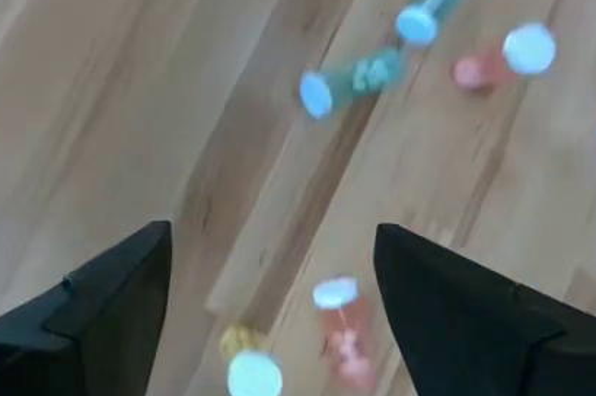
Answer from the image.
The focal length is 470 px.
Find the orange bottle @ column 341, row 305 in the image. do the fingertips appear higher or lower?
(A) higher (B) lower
A
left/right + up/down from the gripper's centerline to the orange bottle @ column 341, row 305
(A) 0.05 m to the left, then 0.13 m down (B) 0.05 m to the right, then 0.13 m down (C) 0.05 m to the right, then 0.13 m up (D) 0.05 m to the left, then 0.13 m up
B
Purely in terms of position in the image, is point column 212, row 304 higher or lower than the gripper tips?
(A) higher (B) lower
B
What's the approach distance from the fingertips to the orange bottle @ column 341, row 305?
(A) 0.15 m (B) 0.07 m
A
